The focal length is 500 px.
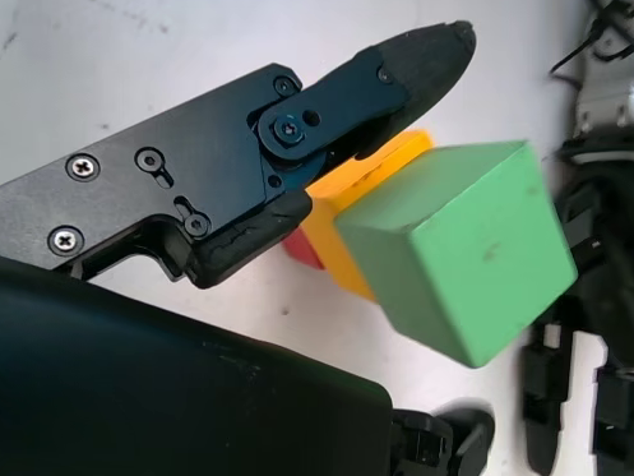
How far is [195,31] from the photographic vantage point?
237 mm

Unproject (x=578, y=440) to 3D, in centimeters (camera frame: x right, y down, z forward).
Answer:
(20.8, 16.2, 37.7)

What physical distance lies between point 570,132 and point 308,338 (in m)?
0.230

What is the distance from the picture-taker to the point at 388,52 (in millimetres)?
103

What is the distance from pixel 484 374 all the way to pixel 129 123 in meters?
0.264

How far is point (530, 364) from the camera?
318mm

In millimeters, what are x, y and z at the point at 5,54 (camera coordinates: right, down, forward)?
(-123, -73, 210)

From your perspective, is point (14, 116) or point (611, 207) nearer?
point (14, 116)

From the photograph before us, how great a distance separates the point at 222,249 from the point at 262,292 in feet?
0.592

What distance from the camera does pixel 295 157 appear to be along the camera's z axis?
0.294 feet

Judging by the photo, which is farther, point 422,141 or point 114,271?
point 114,271

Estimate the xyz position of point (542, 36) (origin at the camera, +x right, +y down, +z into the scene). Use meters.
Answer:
(0.147, -0.131, 0.322)

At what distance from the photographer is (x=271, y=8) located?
25.0 cm

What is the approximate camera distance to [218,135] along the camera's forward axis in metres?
0.085

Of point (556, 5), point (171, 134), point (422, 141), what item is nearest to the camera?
point (171, 134)

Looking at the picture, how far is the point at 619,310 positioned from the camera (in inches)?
9.11

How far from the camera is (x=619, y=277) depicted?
234 millimetres

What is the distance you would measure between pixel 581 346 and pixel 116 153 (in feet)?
1.248

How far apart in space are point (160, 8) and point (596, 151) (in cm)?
23.3

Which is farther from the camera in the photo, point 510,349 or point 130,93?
point 510,349

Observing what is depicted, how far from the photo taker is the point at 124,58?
0.744 feet

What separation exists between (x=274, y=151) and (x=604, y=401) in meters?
0.249

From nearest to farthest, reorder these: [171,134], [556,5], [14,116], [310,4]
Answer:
[171,134] < [14,116] < [310,4] < [556,5]
